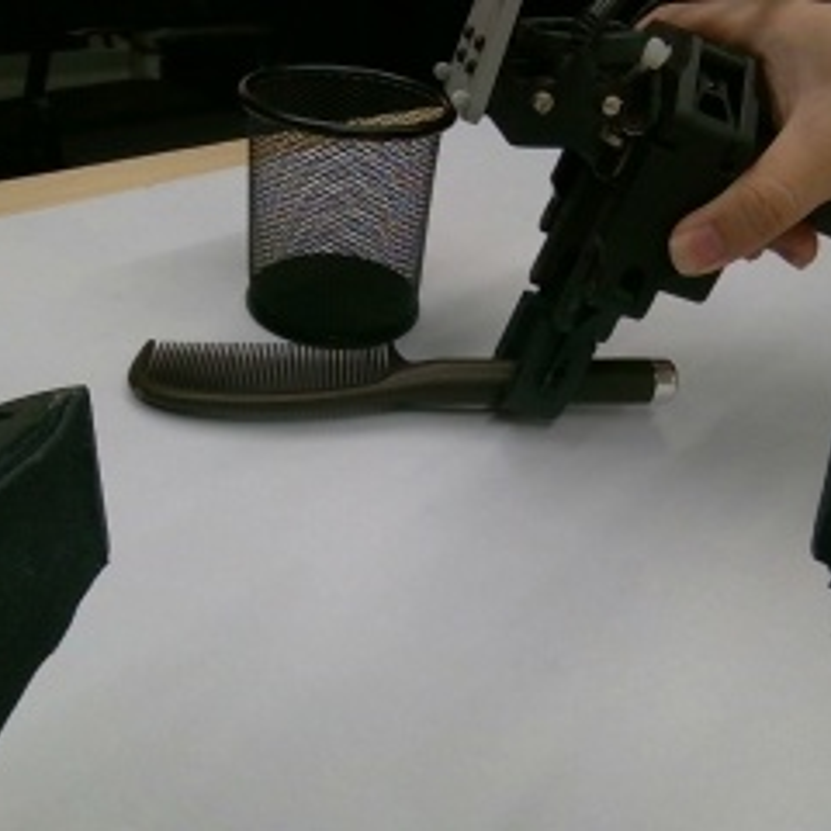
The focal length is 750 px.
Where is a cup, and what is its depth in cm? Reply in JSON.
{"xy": [306, 143], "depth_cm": 28.2}
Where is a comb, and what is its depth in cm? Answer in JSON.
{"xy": [199, 379], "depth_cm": 29.8}
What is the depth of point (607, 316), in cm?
26.0
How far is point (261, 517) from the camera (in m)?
0.253
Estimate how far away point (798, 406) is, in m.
0.348
